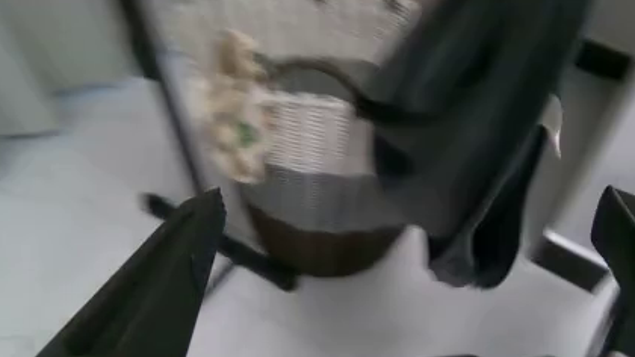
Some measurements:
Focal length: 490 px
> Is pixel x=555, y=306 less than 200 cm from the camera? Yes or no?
Yes
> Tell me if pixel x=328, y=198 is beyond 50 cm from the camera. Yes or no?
Yes
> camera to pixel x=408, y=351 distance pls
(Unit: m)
It's about 0.880 m away.
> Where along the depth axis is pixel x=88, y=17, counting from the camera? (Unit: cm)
125.7 cm.
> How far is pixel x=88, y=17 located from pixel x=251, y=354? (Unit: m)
roughly 0.900 m
